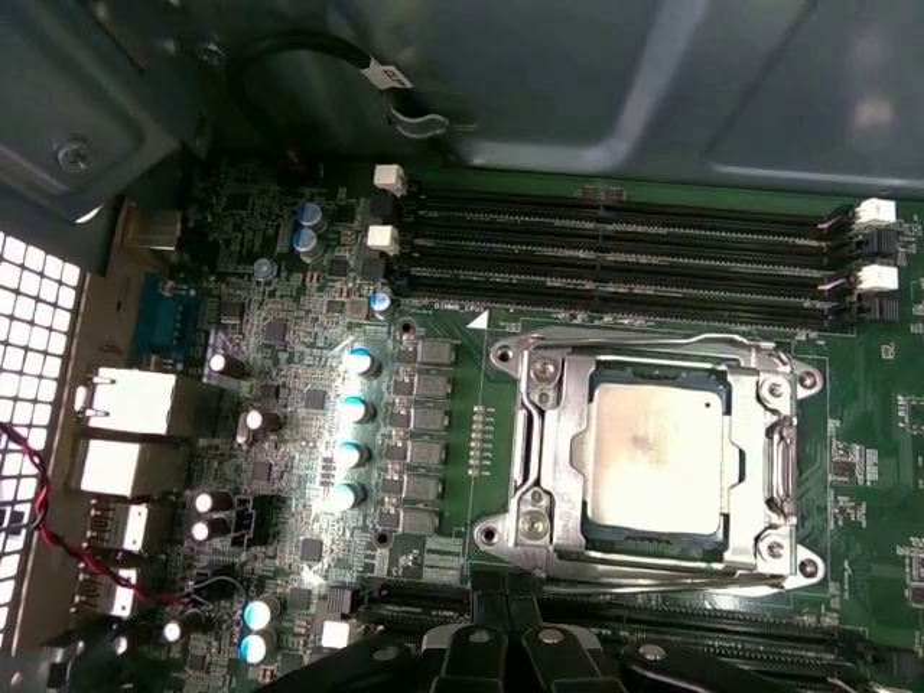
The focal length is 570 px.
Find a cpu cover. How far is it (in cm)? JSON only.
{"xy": [563, 425], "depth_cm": 17.1}
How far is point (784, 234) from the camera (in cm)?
18.2
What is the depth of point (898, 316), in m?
0.179
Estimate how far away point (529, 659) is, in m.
0.097
